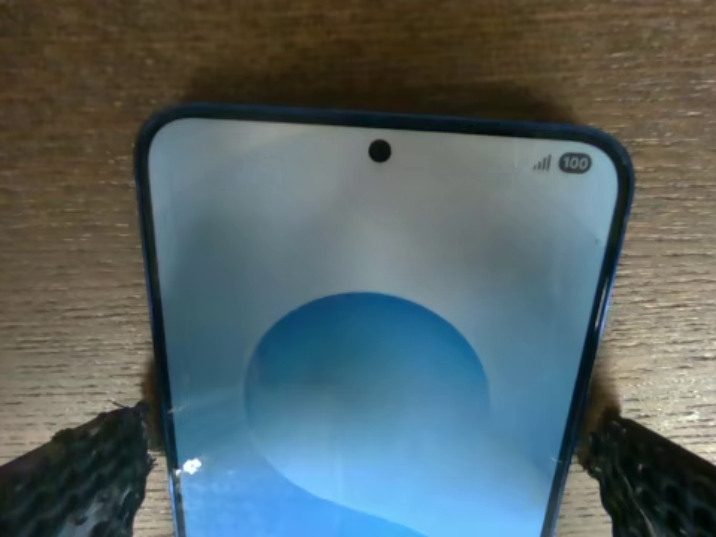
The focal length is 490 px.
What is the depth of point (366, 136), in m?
0.071
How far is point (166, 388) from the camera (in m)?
0.089
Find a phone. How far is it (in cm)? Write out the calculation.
Pixel: (382, 246)
Edges: (152, 320), (603, 320)
Span in pixels = 603 - 152 = 451 px
Physical span ≈ 7.7 cm
Distance from the camera = focal length · physical span / span in pixels = 490 · 7.7 / 451 = 8.4 cm
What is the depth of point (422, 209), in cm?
7.5
